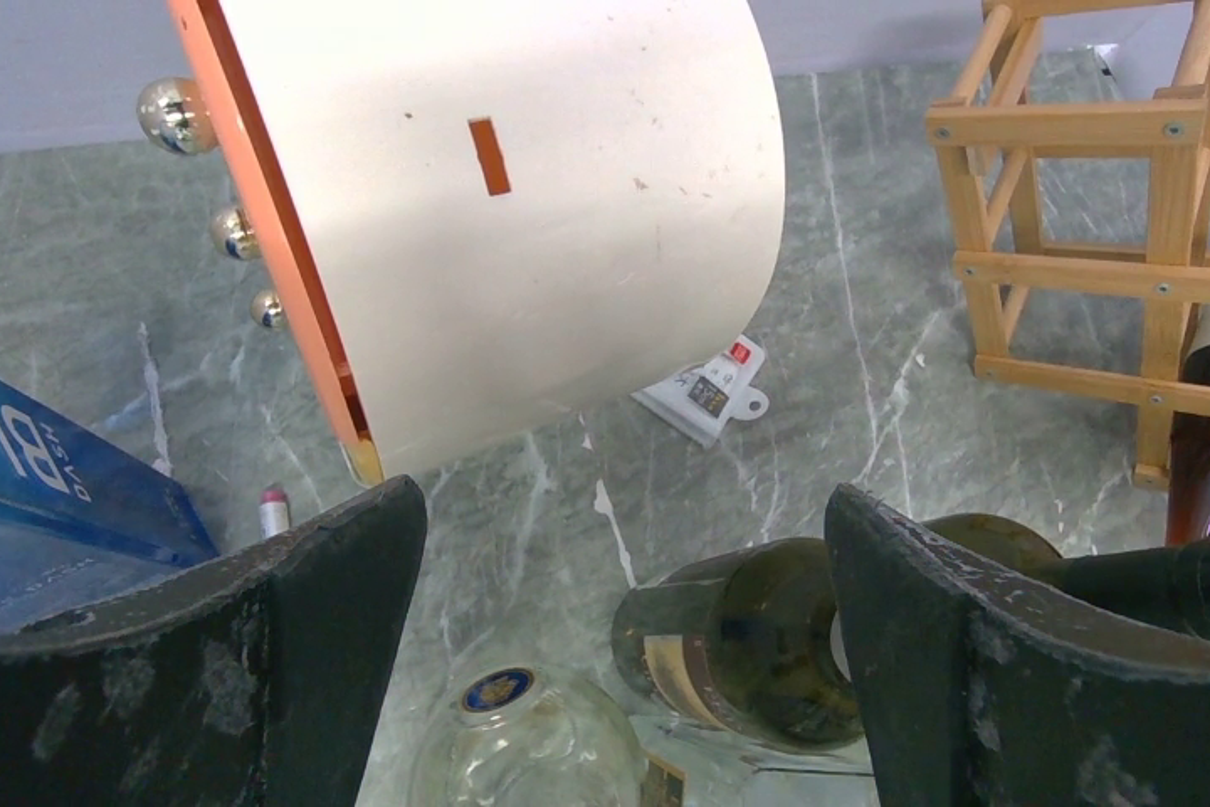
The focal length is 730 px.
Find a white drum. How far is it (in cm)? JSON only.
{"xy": [515, 221], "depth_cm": 22.1}
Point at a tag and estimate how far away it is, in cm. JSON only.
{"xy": [704, 392], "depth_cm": 47.1}
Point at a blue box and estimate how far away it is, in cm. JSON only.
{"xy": [27, 488], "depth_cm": 20.4}
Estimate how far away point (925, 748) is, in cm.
9.6
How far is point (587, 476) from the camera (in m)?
0.441
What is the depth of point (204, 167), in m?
0.433
